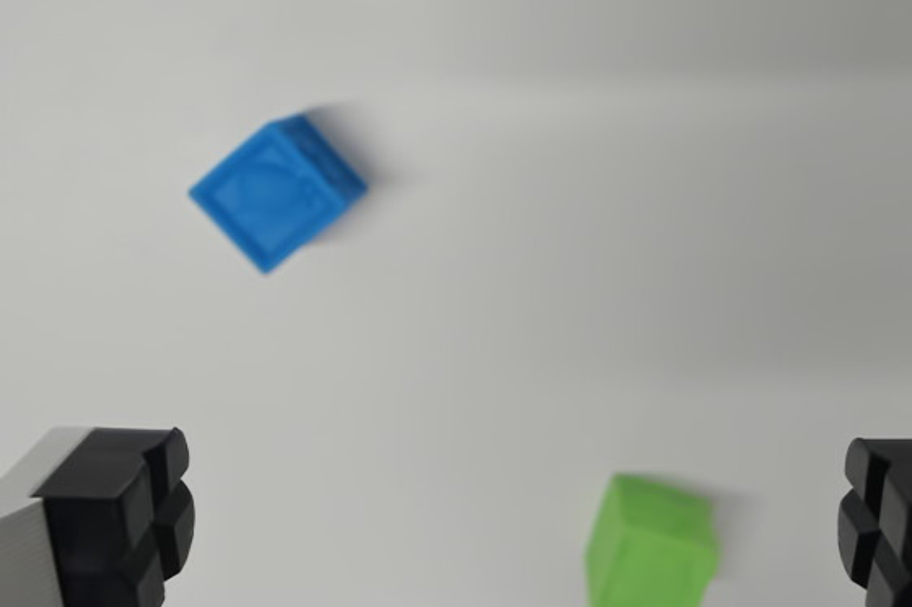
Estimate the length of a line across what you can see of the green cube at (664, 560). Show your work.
Real size ~ 6.9 cm
Opposite edges: (592, 537), (713, 577)
Size in pixels = sqrt((713 - 592)**2 + (577 - 537)**2) = 127 px
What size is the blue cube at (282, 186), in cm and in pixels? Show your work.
Real size ~ 6.9 cm
Opposite edges: (227, 235), (329, 146)
Size in pixels = sqrt((329 - 227)**2 + (235 - 146)**2) = 135 px
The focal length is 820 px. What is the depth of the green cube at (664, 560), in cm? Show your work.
Distance from the camera = focal length * real size / size in pixels = 820 * 6.9 / 127 = 44.6 cm
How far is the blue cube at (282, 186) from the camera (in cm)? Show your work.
Distance from the camera = focal length * real size / size in pixels = 820 * 6.9 / 135 = 41.9 cm
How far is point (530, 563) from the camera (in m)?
0.491
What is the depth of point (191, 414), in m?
0.475
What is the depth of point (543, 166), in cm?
44.2
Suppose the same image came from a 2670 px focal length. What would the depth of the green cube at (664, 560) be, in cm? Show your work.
Distance from the camera = focal length * real size / size in pixels = 2670 * 6.9 / 127 = 145.1 cm
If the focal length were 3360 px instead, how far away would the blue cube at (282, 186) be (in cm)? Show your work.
Distance from the camera = focal length * real size / size in pixels = 3360 * 6.9 / 135 = 171.7 cm
